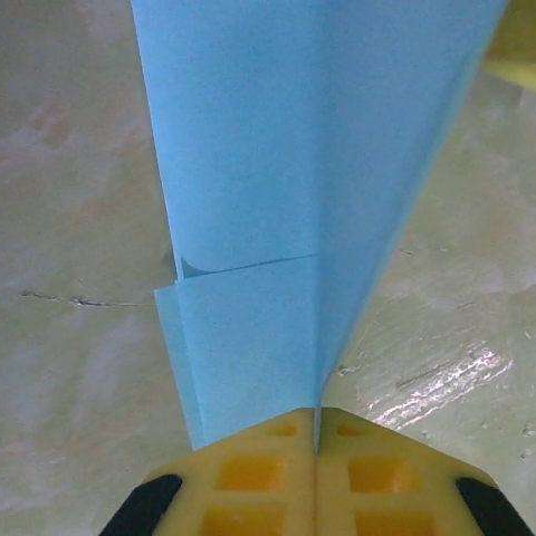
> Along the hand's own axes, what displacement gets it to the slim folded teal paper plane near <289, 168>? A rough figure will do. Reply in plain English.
Your fingertips get to the slim folded teal paper plane near <289, 168> if you move the hand 0.01 metres to the left, 0.04 metres up and 0.04 metres forward.
